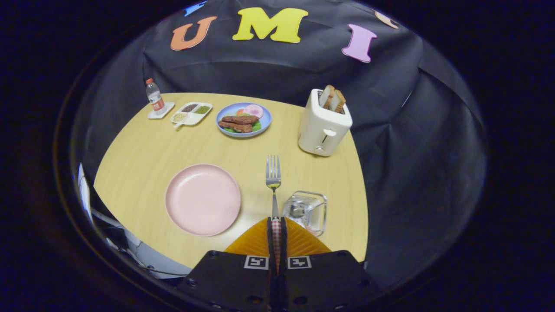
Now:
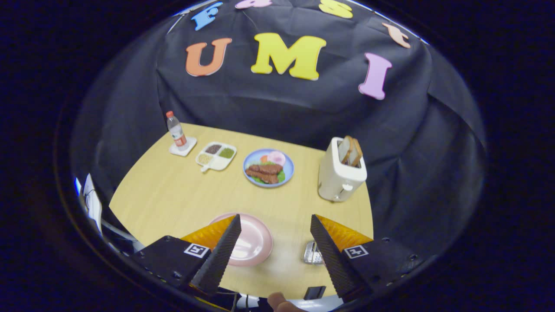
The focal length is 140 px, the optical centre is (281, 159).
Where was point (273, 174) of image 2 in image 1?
[247, 124]
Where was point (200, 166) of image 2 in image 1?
[174, 124]
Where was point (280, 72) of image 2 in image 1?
[261, 37]
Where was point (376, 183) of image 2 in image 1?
[366, 151]
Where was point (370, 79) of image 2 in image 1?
[354, 45]
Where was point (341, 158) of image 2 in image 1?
[321, 103]
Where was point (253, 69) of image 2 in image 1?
[234, 37]
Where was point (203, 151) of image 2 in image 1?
[179, 111]
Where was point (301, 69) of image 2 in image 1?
[282, 34]
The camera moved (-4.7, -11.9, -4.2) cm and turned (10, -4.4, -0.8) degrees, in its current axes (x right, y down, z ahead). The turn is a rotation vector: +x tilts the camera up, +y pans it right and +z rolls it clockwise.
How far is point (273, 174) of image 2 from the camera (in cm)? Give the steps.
Same point in image 1: (247, 124)
Lens distortion: too large to triangulate
Depth by eye ≈ 50.8 cm
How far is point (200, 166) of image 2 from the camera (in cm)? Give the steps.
Same point in image 1: (174, 124)
Lens distortion: too large to triangulate
Depth by eye ≈ 51.7 cm
